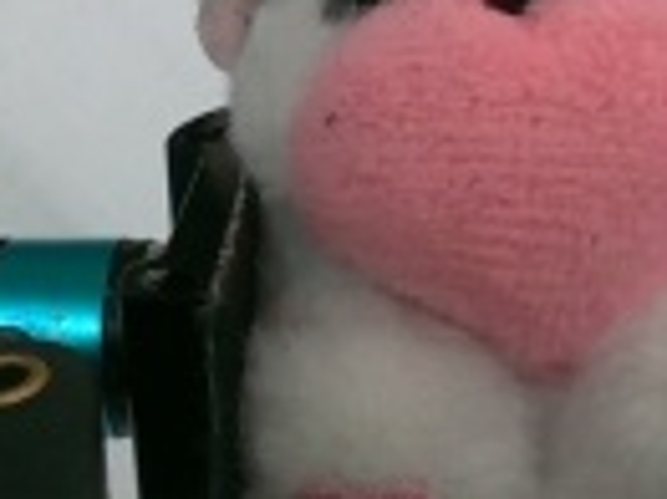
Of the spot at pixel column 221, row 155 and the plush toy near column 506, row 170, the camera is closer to the plush toy near column 506, row 170.
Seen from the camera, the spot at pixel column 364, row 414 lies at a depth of 7.8 cm.
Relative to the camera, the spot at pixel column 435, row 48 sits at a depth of 7.3 cm.
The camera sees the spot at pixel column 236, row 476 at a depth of 8.2 cm.
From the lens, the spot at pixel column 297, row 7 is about 8.3 cm away.
